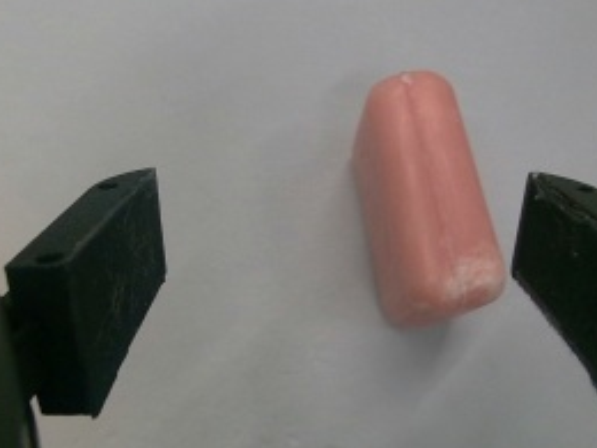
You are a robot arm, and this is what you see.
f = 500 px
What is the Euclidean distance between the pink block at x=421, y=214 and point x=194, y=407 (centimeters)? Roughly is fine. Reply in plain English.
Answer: My estimate is 10 cm.
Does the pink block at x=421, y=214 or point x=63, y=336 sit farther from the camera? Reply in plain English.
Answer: The pink block at x=421, y=214, I'd say.
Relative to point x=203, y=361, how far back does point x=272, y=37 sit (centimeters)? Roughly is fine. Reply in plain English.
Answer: About 4 cm.
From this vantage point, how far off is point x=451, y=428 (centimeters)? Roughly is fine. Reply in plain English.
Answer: That's 18 cm.
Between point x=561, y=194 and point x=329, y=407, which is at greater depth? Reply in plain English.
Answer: Point x=329, y=407 lies farther out.
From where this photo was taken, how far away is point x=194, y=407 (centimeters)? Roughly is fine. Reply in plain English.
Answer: Estimated at 18 cm.
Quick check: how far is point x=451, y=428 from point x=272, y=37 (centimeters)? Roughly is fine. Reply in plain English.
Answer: Around 18 cm.
